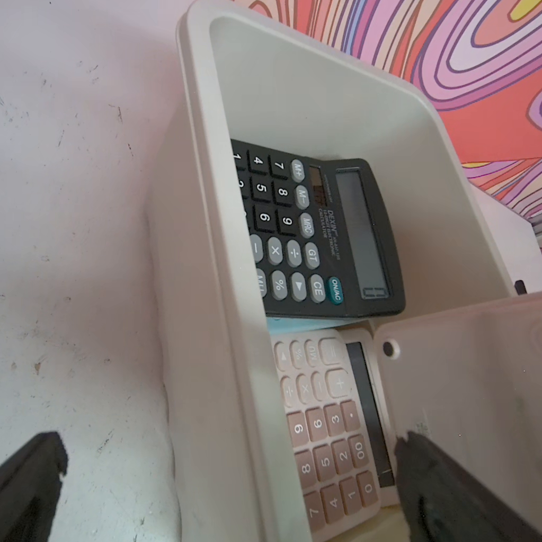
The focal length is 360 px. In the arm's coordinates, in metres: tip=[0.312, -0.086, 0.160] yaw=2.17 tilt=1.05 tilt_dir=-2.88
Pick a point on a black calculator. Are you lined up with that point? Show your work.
Black calculator: pixel (321, 238)
Where the gripper would land if it went straight down: (101, 454)
Gap right in the picture: about 0.112 m
Gap up in the picture: about 0.125 m
Picture right, in the arm's axes = (cos(yaw), sin(yaw)) = (cos(2.17), sin(2.17)) = (-0.564, 0.826)
Picture up, in the arm's axes = (-sin(yaw), cos(yaw)) = (-0.826, -0.564)
Move = gap right * picture right + gap up * picture up = 0.112 * (-0.564, 0.826) + 0.125 * (-0.826, -0.564) = (-0.166, 0.022) m
Target = tip + move = (0.312, -0.086) + (-0.166, 0.022) = (0.146, -0.064) m
Distance to move = sqrt((-0.166)^2 + 0.022^2) = 0.167 m
Lined up (within 0.02 m)? 0.167 >= 0.02, so no
